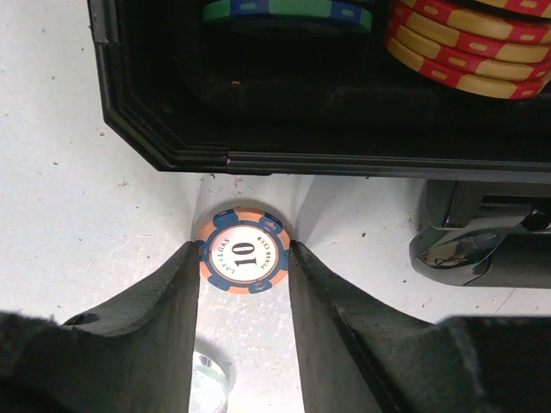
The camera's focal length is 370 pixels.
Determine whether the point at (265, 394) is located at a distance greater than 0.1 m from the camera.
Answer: Yes
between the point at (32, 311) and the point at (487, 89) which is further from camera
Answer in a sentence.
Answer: I think the point at (32, 311).
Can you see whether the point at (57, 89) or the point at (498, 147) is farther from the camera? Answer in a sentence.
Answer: It's the point at (57, 89).
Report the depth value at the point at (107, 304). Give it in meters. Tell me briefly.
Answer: Roughly 0.084 m from the viewpoint.
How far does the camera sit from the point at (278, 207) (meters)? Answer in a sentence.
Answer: It's about 0.144 m away.
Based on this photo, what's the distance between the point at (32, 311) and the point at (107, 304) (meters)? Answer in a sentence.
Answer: That's roughly 0.108 m.
